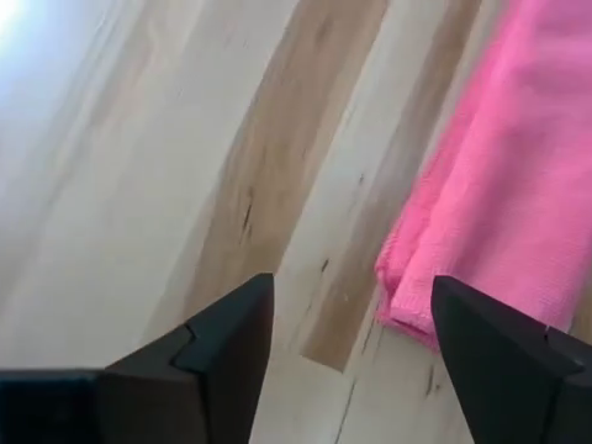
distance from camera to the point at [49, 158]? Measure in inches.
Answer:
7.8in
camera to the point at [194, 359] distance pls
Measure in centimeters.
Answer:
6.3cm
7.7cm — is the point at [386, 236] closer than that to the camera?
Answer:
no
